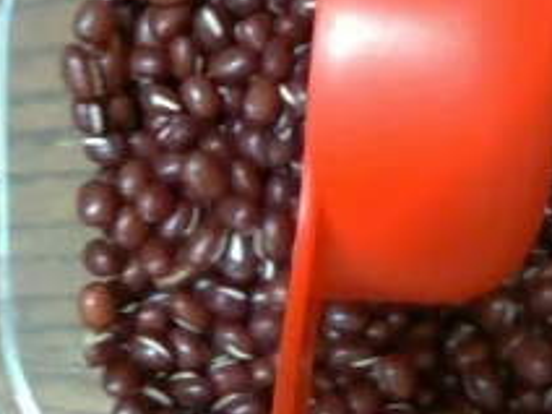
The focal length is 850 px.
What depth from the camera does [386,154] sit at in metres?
0.092

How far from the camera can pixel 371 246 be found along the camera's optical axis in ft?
0.317

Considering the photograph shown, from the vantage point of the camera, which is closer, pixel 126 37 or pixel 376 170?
pixel 376 170

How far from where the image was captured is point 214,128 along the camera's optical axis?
0.137 meters

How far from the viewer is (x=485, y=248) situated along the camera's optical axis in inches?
3.86

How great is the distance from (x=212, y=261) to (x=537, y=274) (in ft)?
0.174

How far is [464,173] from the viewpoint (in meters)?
0.093

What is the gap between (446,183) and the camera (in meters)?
0.093

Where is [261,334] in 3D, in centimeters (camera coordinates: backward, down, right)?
(-13.2, 2.0, -0.2)

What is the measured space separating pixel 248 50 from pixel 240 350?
1.85 inches

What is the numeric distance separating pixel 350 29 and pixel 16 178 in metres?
0.118

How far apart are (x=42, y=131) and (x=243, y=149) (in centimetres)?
7.2

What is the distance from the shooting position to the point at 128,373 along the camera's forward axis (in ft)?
0.437

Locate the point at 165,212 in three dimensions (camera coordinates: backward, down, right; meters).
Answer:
(-0.135, 0.001, -0.017)

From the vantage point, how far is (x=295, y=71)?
0.133 m

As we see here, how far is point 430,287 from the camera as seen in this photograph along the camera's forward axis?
0.102 metres

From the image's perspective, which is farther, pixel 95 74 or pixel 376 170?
pixel 95 74

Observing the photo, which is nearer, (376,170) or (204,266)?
(376,170)

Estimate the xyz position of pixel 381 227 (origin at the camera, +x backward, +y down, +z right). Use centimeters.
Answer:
(-9.5, 0.2, 1.2)

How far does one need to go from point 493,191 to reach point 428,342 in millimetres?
48

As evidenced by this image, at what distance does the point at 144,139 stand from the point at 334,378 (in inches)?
1.96
